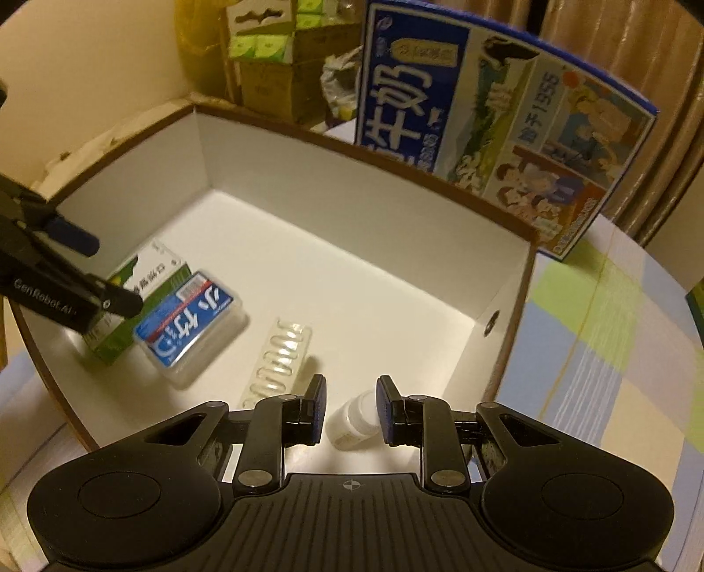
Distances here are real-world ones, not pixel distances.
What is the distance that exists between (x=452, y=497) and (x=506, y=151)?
0.313 meters

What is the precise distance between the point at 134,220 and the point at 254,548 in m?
0.343

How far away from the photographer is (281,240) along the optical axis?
0.320 m

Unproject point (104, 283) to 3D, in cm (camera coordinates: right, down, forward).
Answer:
(-14.4, -1.3, 15.3)

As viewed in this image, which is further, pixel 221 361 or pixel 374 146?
pixel 374 146

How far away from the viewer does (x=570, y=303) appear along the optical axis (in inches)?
12.18

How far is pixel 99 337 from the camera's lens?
0.210 meters

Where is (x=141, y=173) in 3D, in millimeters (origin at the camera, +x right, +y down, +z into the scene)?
(-207, -129, 258)

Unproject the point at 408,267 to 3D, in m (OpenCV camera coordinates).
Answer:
(0.049, -0.032, 0.285)

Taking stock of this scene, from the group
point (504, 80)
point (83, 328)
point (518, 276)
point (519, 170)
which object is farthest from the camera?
point (519, 170)

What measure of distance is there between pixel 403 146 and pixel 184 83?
4.913ft

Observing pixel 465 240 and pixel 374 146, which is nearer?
pixel 465 240

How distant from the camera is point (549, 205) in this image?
11.49 inches

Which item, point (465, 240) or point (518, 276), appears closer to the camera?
point (518, 276)

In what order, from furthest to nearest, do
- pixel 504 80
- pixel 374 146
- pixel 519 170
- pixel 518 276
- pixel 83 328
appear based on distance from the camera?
1. pixel 374 146
2. pixel 519 170
3. pixel 504 80
4. pixel 518 276
5. pixel 83 328

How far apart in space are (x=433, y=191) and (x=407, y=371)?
5.44 inches

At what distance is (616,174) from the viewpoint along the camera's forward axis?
0.733ft

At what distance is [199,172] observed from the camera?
1.082 feet

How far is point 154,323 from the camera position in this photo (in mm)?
223

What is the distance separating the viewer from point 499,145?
10.54 inches

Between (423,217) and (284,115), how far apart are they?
100.4 centimetres

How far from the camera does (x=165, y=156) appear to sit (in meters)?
0.274

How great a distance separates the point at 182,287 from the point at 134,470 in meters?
0.220
